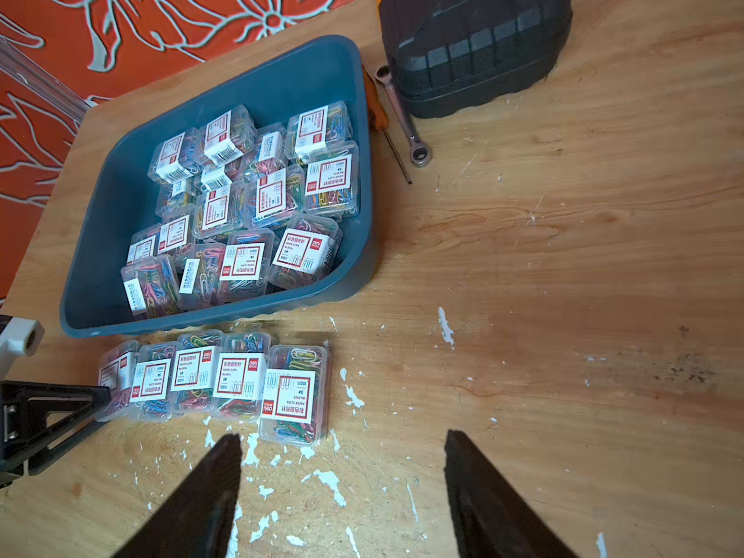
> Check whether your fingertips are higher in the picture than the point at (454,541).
yes
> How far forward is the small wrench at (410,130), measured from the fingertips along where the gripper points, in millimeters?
274mm
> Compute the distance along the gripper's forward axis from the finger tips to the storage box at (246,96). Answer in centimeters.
33.6cm
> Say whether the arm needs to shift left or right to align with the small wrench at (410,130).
right
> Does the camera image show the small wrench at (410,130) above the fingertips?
yes
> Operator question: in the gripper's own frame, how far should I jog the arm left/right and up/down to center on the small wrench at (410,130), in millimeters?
right 62mm / up 67mm
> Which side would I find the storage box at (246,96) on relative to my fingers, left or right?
left
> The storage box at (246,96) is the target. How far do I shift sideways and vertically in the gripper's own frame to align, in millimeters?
left 115mm / up 96mm
